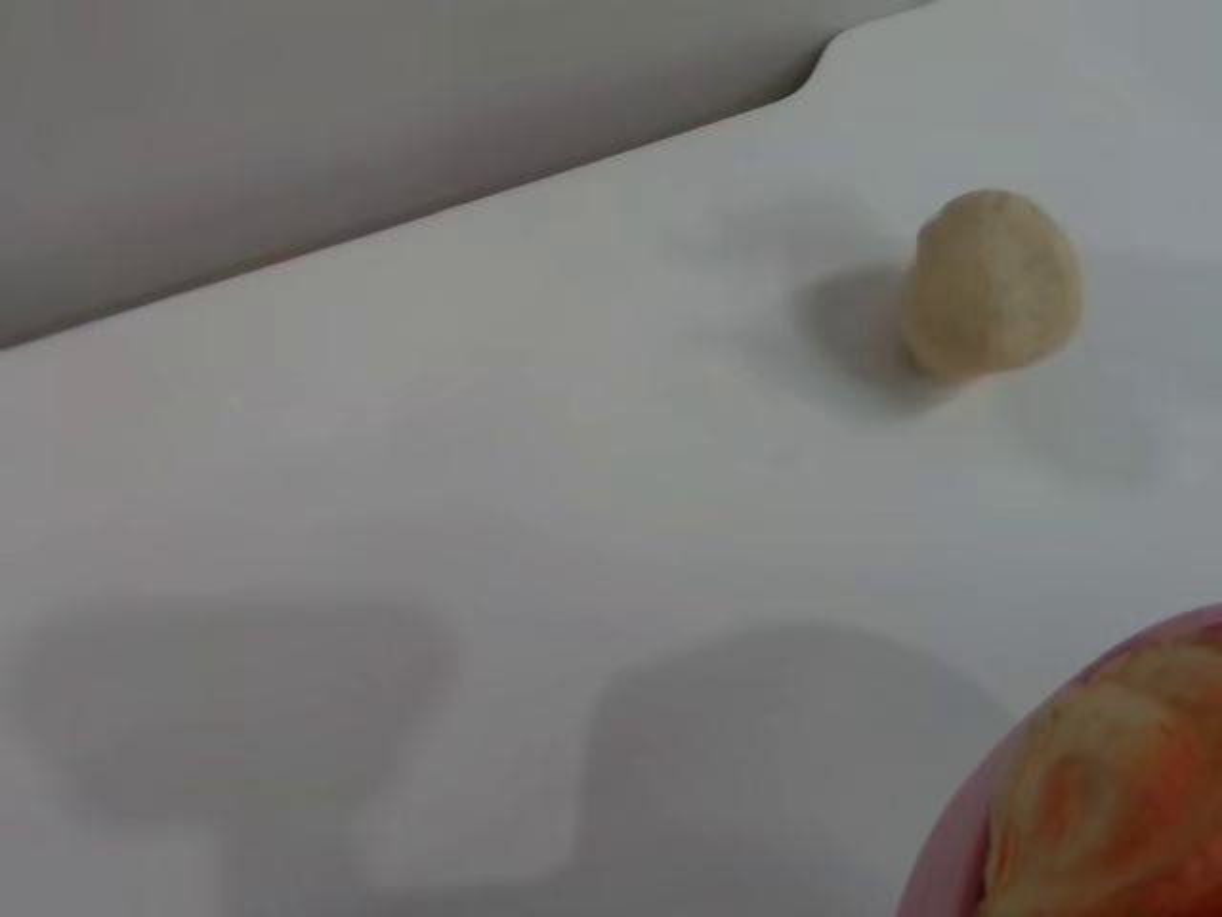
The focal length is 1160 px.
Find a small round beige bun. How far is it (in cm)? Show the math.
Pixel: (990, 304)
Edge pixels: (991, 191), (991, 371)
Size in pixels = 371 − 191 = 180 px
Real size ≈ 5.9 cm
Depth = focal length × real size ÷ size in pixels = 1160 × 5.9 ÷ 180 = 38.0 cm
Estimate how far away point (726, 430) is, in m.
0.375
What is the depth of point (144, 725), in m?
0.291
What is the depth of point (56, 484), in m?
0.320
